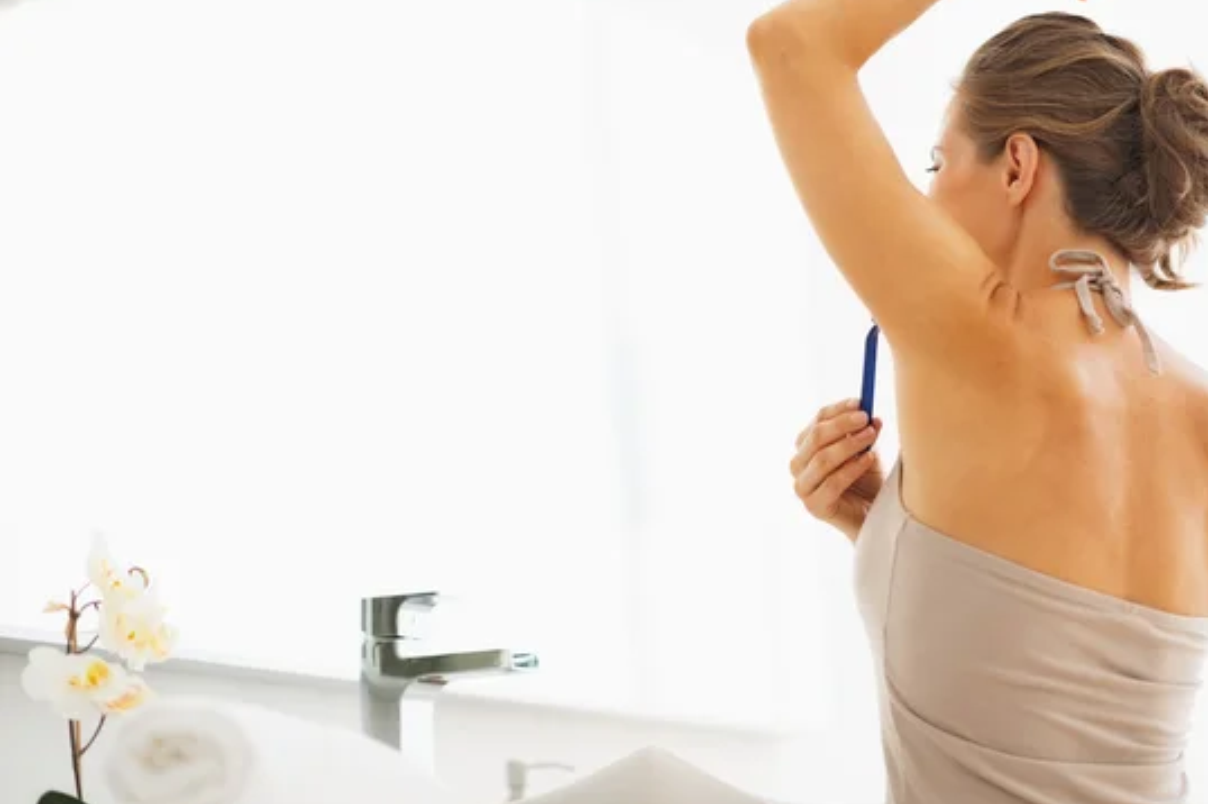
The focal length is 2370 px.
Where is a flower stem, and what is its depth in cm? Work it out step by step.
Pixel: (75, 724)
Opposite edges: (72, 594), (81, 800)
Size in the image = √((81 - 72)² + (800 - 594)²) = 206 px
True size ≈ 17.2 cm
Distance = focal length · true size / size in the image = 2370 · 17.2 / 206 = 197.9 cm
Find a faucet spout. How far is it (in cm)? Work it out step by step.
Pixel: (414, 661)
Opposite edges: (360, 672), (535, 654)
Size in the image = √((535 - 360)² + (672 - 654)²) = 176 px
True size ≈ 16.2 cm
Distance = focal length · true size / size in the image = 2370 · 16.2 / 176 = 218.1 cm
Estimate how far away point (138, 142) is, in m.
2.402
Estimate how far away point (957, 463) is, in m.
1.816
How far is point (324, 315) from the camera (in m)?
2.608
